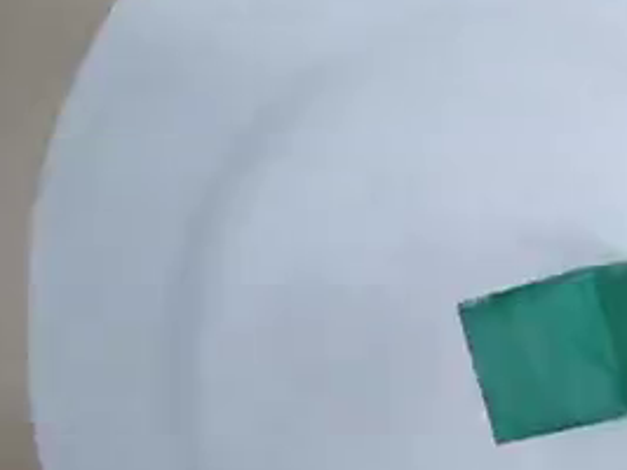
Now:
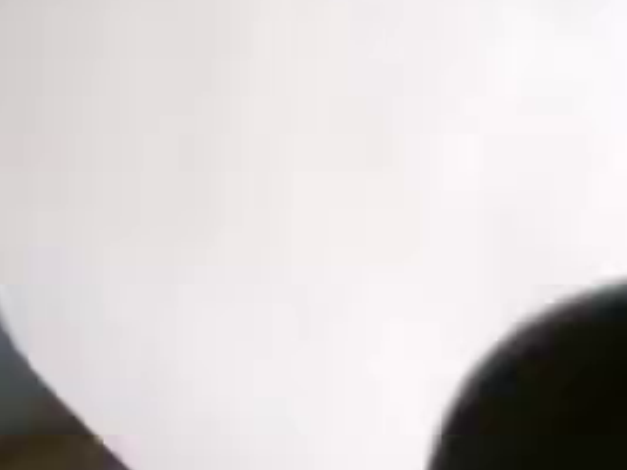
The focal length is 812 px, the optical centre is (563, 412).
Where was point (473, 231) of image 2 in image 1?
out of view
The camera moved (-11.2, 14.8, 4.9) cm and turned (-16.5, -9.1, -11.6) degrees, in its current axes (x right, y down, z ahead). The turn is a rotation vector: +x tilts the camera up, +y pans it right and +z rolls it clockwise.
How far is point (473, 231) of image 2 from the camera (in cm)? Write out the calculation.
In image 1: out of view, so can't triangulate
Depth by eye ~ 29.2 cm
